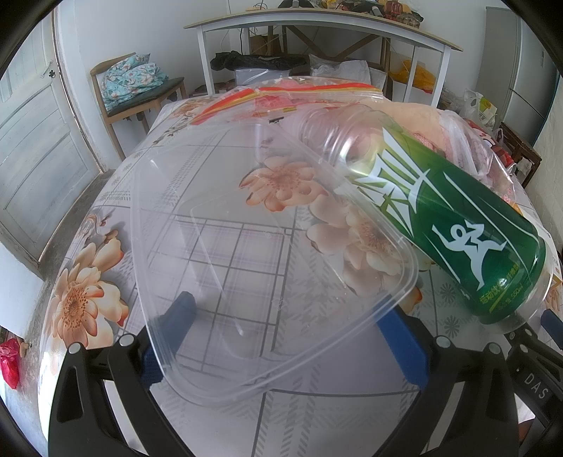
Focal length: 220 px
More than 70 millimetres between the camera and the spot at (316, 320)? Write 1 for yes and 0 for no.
1
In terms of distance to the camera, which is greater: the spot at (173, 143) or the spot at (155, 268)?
the spot at (173, 143)
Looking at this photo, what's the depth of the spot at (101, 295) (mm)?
about 108 millimetres
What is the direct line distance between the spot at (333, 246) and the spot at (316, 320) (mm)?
about 45 millimetres
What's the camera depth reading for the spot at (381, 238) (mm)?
about 122 millimetres
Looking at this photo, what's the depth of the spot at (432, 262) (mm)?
about 122 millimetres
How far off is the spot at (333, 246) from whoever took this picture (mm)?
about 128 millimetres
